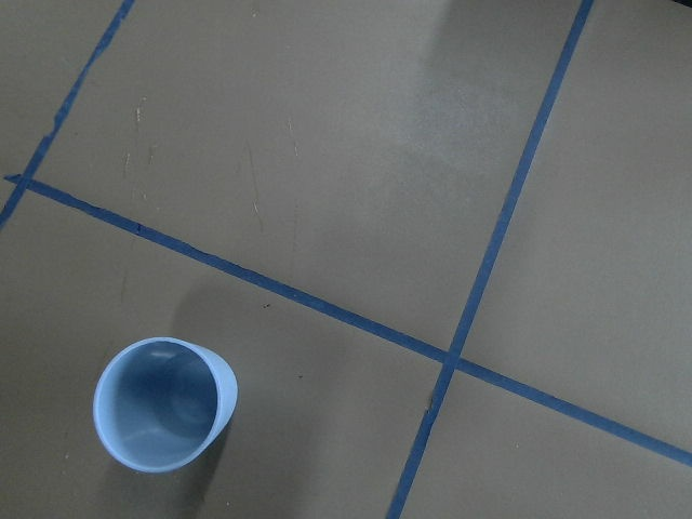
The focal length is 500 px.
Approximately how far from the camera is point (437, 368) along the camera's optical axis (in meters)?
0.408

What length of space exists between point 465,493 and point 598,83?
37.7 centimetres

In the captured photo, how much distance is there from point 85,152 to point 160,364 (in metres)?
0.204

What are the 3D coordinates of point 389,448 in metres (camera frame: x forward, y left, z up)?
(0.396, -0.034, -0.151)

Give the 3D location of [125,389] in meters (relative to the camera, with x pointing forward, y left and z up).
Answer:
(0.338, 0.150, -0.089)

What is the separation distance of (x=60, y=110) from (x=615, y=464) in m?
0.559

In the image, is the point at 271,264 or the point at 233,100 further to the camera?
the point at 233,100

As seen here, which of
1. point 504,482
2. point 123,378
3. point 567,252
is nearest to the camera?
point 123,378

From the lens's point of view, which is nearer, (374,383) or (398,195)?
(374,383)

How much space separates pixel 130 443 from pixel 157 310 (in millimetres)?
122

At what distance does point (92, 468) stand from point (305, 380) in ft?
0.587

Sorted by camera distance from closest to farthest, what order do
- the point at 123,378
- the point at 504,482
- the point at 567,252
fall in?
1. the point at 123,378
2. the point at 504,482
3. the point at 567,252

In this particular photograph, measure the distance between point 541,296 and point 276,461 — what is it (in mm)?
255

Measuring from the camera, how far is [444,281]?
0.422 m

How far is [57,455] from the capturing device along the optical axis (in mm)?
392

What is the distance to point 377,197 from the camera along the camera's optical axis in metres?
0.436

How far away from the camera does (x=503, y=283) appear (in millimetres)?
422

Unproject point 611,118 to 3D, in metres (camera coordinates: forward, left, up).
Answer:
(0.451, -0.239, 0.126)

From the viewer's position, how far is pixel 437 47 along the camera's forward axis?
46.3cm

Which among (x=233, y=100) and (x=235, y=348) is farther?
(x=233, y=100)

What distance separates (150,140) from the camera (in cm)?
44.4

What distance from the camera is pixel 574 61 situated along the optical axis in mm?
462

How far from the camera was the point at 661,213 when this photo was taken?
0.435 m
